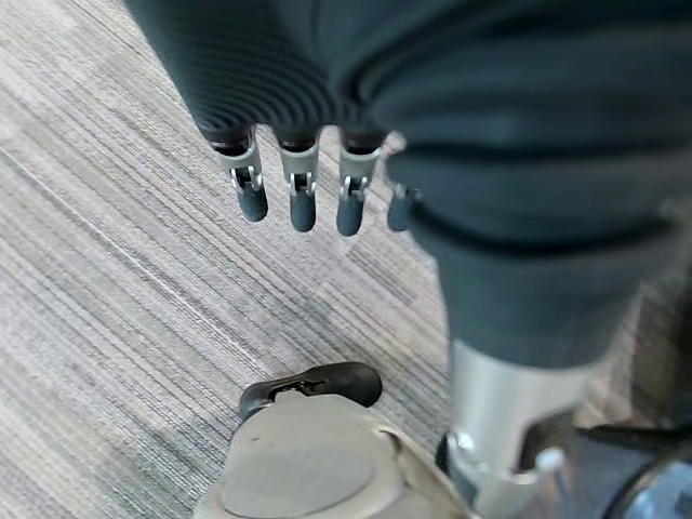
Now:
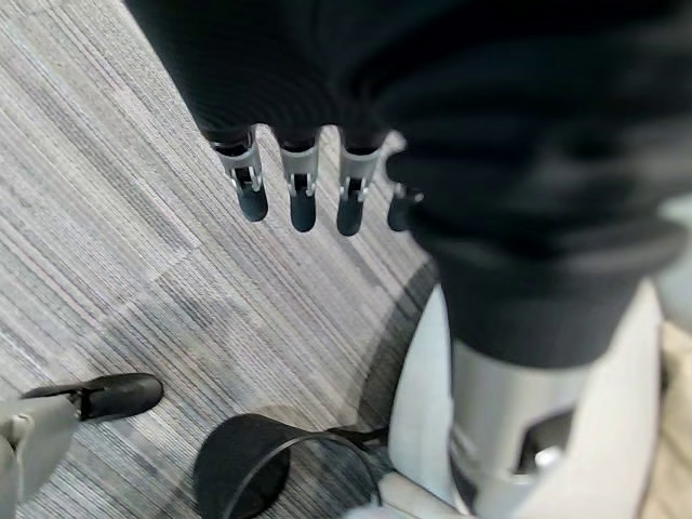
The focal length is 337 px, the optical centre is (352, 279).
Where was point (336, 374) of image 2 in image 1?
hidden
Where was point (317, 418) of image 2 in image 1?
hidden
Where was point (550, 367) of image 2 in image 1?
on the gripper
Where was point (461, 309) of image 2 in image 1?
on the gripper
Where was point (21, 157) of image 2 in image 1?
hidden
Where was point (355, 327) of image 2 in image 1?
hidden
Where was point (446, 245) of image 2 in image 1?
on the gripper
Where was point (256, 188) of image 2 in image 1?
on the gripper
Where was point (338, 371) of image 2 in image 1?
hidden
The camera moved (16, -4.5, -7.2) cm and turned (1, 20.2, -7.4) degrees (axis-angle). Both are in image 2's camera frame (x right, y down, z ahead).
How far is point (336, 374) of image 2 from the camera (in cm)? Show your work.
In image 1: hidden, so can't triangulate
Depth by eye ≈ 67.0 cm
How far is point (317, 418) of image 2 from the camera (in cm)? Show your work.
In image 1: hidden, so can't triangulate
Depth by eye ≈ 64.1 cm
